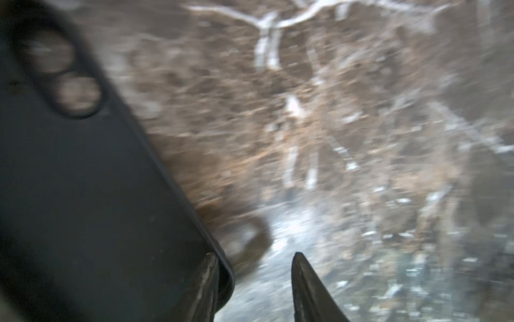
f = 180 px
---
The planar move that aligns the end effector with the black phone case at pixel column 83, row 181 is 3 in left and 2 in up.
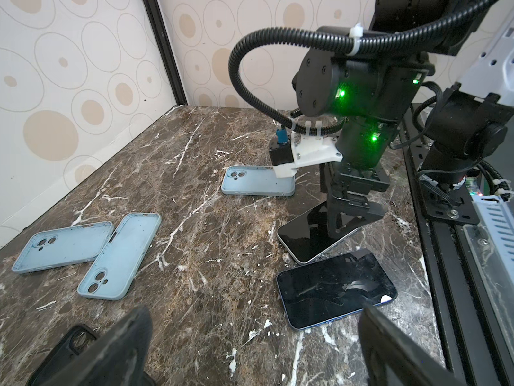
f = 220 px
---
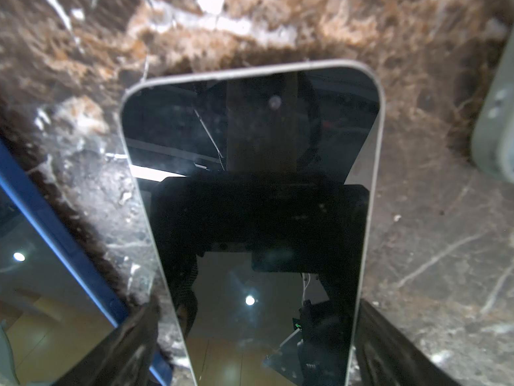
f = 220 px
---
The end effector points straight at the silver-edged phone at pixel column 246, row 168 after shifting 0 in left and 2 in up.
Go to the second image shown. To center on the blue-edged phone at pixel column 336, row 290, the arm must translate right.
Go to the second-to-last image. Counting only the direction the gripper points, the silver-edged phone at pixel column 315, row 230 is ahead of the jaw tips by 9 in.
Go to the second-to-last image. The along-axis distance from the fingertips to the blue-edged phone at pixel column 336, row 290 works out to 5 in.
